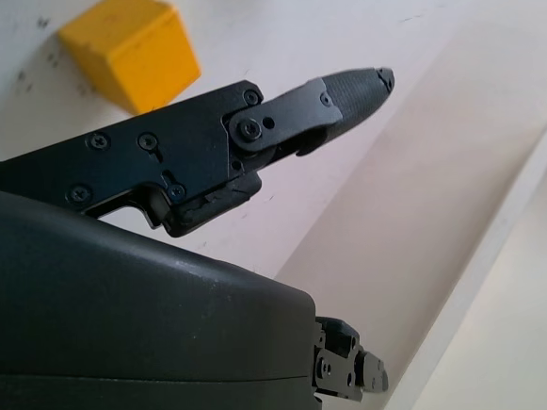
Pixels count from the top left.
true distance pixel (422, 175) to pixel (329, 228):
20.7 centimeters
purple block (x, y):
No purple block visible
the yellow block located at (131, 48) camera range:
19.4 centimeters
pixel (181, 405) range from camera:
6.3 centimeters
